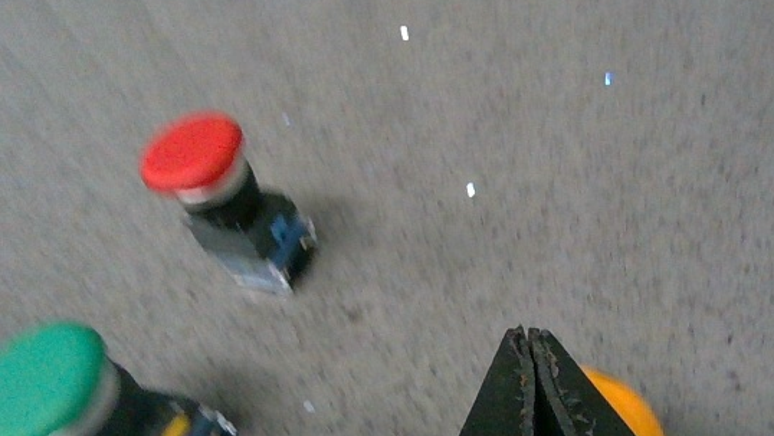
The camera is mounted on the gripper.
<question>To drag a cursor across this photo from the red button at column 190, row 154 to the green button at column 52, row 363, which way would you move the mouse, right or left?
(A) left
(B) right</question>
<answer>(A)</answer>
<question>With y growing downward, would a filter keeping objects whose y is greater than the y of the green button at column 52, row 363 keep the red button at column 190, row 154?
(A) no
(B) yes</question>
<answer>(A)</answer>
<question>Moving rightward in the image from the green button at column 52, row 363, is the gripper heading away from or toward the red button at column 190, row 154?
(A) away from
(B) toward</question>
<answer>(B)</answer>
